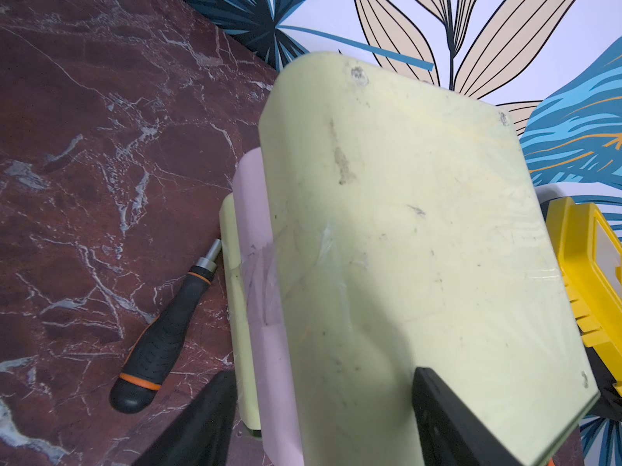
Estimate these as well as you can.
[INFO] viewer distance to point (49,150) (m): 0.258
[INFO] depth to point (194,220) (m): 0.298
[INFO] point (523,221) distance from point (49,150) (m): 0.401
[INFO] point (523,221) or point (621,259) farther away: point (621,259)
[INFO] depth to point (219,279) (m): 0.293
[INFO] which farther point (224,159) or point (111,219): point (224,159)
